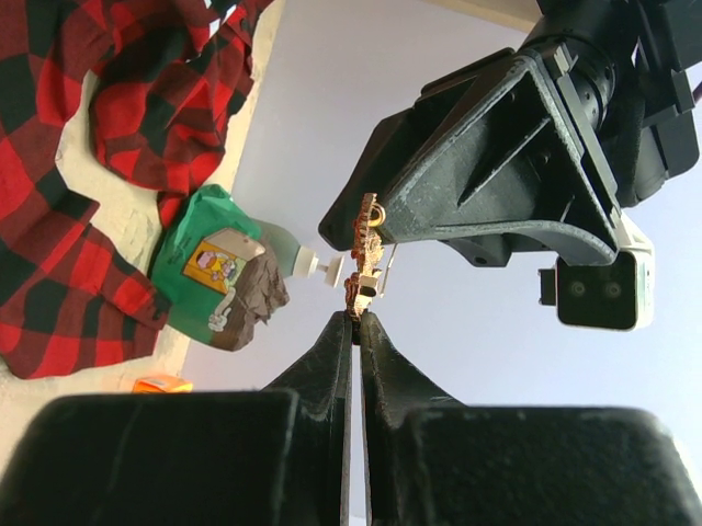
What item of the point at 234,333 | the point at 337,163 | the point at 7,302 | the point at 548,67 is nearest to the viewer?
the point at 548,67

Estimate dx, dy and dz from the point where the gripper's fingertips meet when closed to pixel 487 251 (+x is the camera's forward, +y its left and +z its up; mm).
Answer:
(74, -67, 27)

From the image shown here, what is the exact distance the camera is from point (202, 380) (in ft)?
2.352

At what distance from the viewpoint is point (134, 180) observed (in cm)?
38.8

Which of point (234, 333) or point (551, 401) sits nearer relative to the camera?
point (551, 401)

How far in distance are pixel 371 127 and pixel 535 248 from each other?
1.753 ft

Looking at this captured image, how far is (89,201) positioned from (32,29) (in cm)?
10.9

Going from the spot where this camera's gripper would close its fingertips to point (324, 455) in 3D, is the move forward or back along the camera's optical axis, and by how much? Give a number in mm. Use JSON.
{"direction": "back", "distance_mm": 100}

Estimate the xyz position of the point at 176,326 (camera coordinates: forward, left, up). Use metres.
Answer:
(0.507, 0.217, -0.066)

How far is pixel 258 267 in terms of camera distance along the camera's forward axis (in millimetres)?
505

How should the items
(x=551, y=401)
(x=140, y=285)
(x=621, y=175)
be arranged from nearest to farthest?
1. (x=551, y=401)
2. (x=621, y=175)
3. (x=140, y=285)

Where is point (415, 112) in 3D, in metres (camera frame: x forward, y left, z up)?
(0.191, -0.025, 0.070)

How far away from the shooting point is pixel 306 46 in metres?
0.701

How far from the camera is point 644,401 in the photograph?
0.704m

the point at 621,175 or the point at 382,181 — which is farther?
the point at 621,175

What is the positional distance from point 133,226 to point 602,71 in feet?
1.328

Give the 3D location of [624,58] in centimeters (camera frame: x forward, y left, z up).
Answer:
(22.2, -13.8, 11.0)

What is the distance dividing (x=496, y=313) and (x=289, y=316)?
0.341 metres

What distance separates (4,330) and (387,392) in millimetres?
298

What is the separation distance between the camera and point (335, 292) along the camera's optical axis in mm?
717

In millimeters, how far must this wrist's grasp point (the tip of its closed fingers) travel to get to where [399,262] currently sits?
562

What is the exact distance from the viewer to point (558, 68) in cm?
15.7

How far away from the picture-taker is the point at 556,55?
155 mm

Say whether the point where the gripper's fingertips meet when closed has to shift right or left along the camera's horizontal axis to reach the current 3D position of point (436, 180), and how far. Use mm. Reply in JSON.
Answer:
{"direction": "right", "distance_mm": 27}

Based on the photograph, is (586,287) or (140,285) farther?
(140,285)

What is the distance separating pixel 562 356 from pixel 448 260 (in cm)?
24.6

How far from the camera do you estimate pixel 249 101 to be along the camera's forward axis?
667 mm
